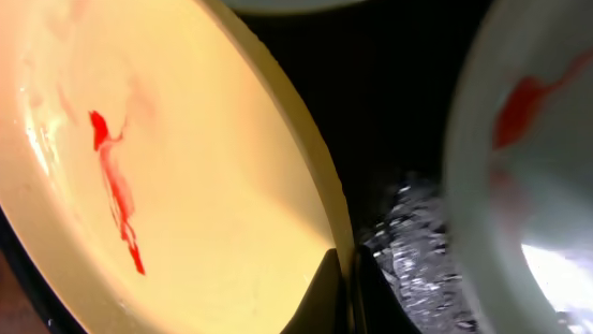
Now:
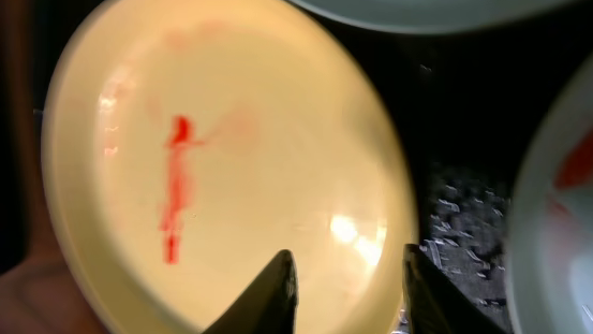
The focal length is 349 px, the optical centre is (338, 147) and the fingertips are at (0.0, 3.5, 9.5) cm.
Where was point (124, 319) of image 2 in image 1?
out of view
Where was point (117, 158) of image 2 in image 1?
[61, 169]
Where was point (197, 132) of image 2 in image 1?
[111, 128]
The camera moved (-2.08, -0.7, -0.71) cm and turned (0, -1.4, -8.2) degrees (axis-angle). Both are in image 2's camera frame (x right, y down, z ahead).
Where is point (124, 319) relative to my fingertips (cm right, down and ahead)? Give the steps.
Match in image 1: out of view, so can't triangulate
Estimated depth ≈ 18.1 cm
Right of the camera = (x − centre x) × depth ÷ focal length = (124 − 338) × 18.1 ÷ 349 = -11.1 cm
Down from the camera = (y − centre y) × depth ÷ focal length = (319 − 147) × 18.1 ÷ 349 = 8.9 cm
From the fingertips = (right, down, depth) − fingertips = (-11.1, 8.9, 18.1) − (0.0, 3.5, 9.5) = (-11.1, 5.4, 8.6) cm
Between the fingers? no
